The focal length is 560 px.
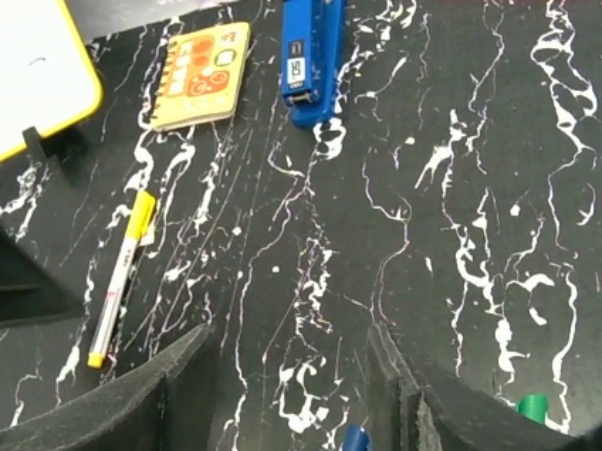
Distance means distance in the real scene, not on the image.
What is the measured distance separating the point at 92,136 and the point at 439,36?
1.046 feet

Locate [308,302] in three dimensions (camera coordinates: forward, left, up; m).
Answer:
(0.349, -0.005, -0.049)

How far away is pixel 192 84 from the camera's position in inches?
19.30

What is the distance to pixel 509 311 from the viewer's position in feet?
0.973

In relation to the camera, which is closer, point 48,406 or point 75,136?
point 48,406

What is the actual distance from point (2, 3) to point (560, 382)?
545mm

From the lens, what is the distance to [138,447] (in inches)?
3.03

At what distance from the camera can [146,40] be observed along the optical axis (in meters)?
0.575

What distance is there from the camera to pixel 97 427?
0.076 m

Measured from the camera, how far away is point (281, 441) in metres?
0.310

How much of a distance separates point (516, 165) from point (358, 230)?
0.105 meters

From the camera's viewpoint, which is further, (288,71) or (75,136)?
(75,136)

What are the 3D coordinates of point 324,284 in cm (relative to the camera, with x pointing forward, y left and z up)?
(35.2, -1.5, -3.8)

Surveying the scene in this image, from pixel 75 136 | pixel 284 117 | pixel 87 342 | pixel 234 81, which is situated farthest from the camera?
pixel 75 136

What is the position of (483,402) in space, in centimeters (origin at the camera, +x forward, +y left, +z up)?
(8.7, -3.0, -2.9)

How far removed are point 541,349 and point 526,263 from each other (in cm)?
5.1

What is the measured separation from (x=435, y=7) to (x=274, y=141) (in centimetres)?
16.0

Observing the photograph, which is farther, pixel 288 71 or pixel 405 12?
pixel 405 12

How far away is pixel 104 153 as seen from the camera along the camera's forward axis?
0.510 meters

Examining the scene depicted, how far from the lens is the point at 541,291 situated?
0.295 m

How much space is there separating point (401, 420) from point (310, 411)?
0.761 ft

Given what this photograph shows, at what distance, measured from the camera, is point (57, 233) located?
481mm

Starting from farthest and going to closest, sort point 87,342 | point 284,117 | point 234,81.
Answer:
point 234,81
point 284,117
point 87,342
